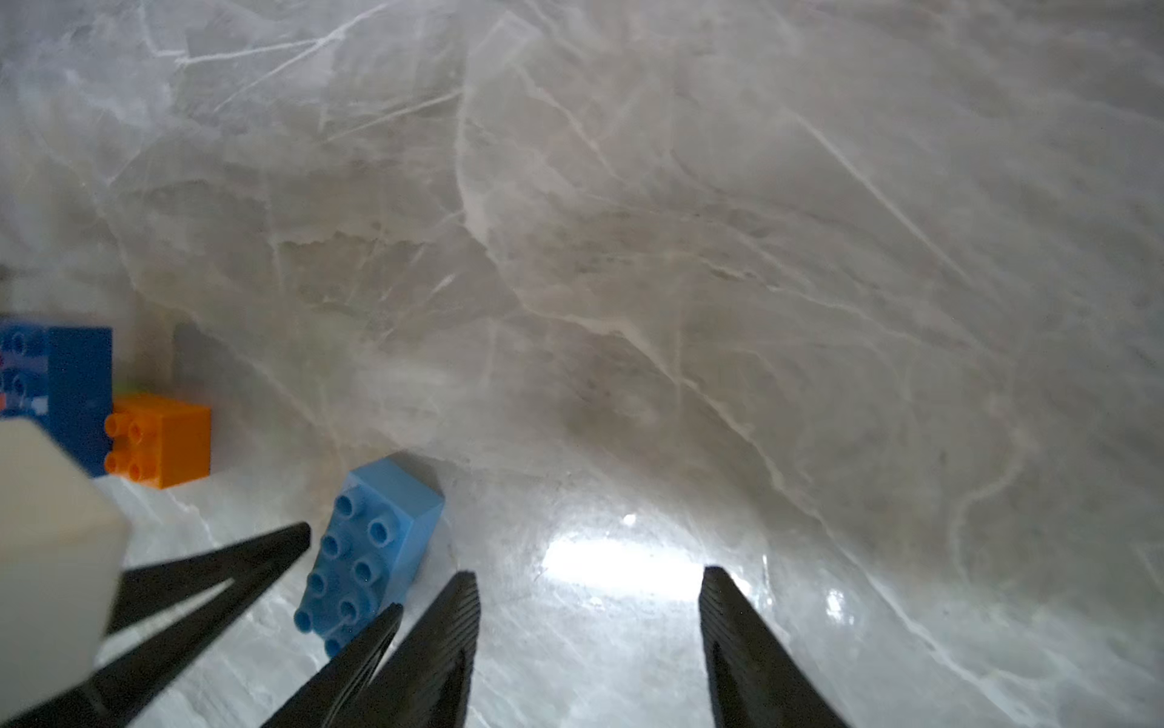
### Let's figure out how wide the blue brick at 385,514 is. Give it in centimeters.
3.6 centimeters

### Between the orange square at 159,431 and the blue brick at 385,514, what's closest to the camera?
the blue brick

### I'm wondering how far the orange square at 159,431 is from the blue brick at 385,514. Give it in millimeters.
122 millimeters

